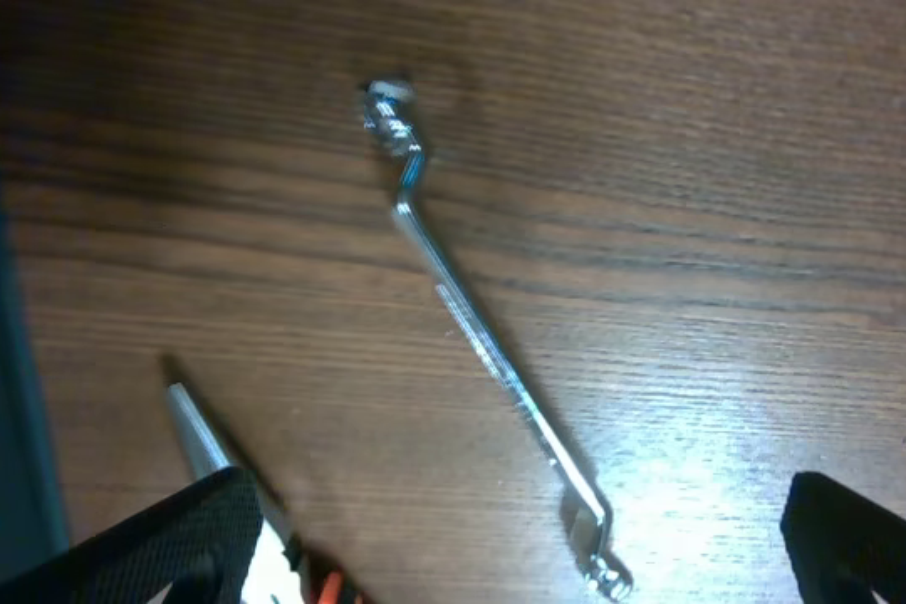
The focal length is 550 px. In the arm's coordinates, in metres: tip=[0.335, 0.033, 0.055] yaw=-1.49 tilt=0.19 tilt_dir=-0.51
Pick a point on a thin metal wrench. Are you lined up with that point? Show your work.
Thin metal wrench: at (388, 93)
Spot straight below the gripper: (496, 360)
Offset right in the image ≈ -0.026 m
Offset up in the image ≈ 0.072 m
Image right, in the arm's axes = (cos(yaw), sin(yaw)) = (cos(-1.49), sin(-1.49)) = (0.081, -0.997)
Image up, in the arm's axes = (-sin(yaw), cos(yaw)) = (0.997, 0.081)
Move = offset right × image right + offset up × image up = -0.026 × (0.081, -0.997) + 0.072 × (0.997, 0.081) = (0.070, 0.032) m
Target = tip + move = (0.335, 0.033) + (0.070, 0.032) = (0.405, 0.065) m
Length of the move = √(0.070² + 0.032²) = 0.077 m
Lined up (within 0.02 m)? 0.077 ≥ 0.02, so no
